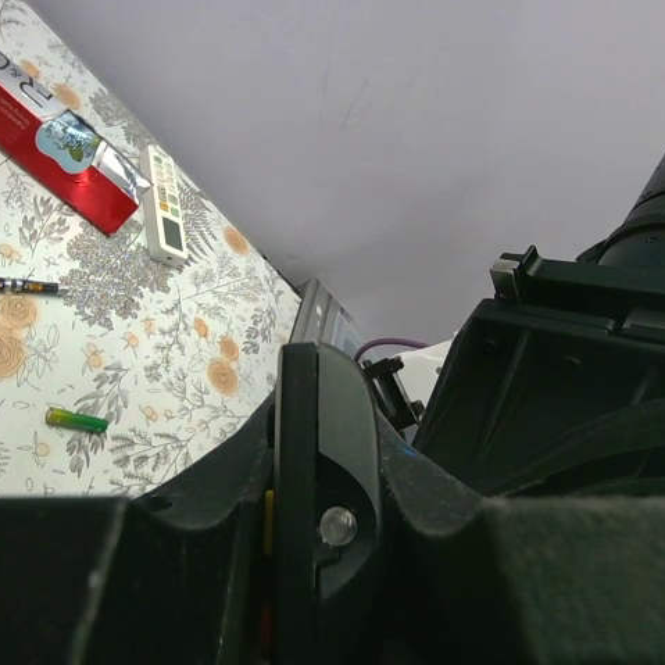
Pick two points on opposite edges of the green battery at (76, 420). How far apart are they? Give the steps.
Physical size ≈ 4.4 cm
Edge pixels: (46, 415), (107, 425)
Size in the image = √((107 − 46)² + (425 − 415)²) = 62 px
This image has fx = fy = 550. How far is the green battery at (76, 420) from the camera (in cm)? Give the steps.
Distance = focal length × physical size ÷ size in the image = 550 × 4.4 ÷ 62 = 39.0 cm
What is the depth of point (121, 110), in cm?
62.5
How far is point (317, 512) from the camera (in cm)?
7.0
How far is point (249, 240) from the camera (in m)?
0.765
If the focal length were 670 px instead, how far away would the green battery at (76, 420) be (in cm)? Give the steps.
Distance = focal length × physical size ÷ size in the image = 670 × 4.4 ÷ 62 = 47.5 cm
